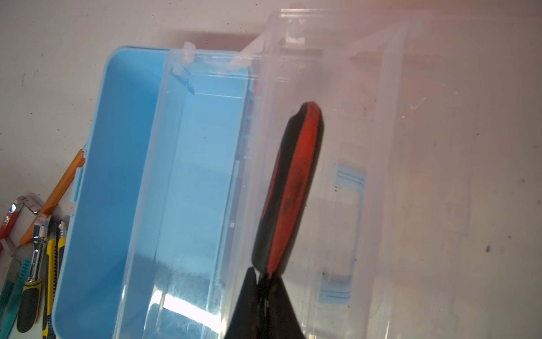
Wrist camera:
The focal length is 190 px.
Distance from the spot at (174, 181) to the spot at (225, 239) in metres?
0.094 m.

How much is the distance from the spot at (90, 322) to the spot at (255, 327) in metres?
0.233 m.

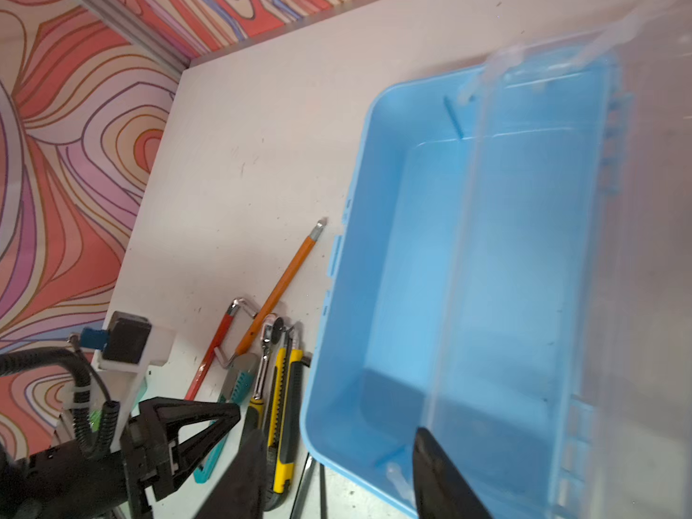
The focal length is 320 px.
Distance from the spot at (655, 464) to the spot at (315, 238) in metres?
0.297 m.

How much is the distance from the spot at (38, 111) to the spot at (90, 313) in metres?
0.368 m.

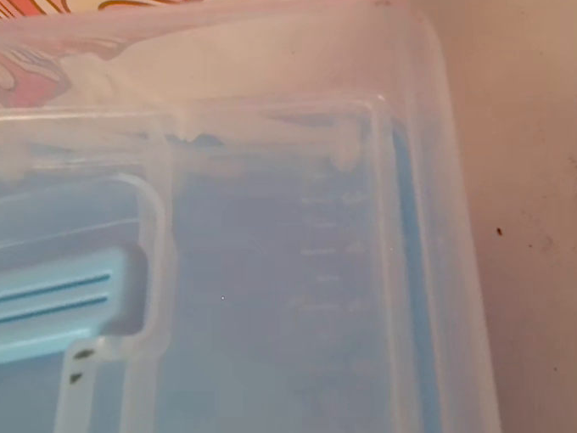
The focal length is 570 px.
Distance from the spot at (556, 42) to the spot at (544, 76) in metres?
0.013 m.

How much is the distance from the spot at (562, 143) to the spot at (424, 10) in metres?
0.100 m.

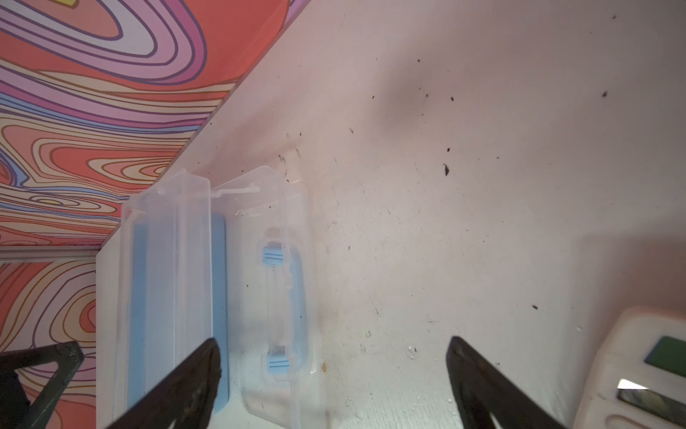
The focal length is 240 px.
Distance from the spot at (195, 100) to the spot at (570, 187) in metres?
0.502 m.

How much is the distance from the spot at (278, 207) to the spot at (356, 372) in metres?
0.187 m.

